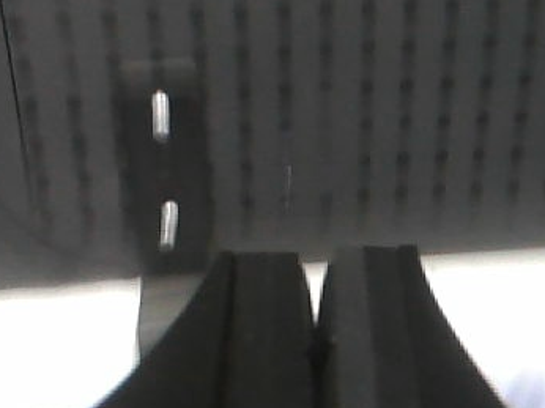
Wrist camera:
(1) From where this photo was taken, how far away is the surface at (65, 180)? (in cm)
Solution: 31.0
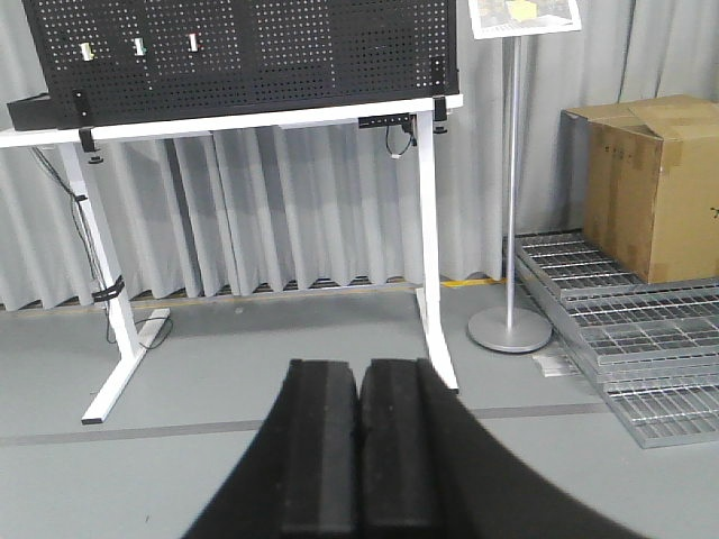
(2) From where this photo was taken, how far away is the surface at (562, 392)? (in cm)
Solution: 163.0
